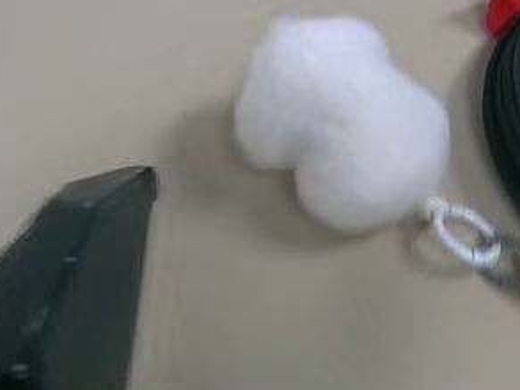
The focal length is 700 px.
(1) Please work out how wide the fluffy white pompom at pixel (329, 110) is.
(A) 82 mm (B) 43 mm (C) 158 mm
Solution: B
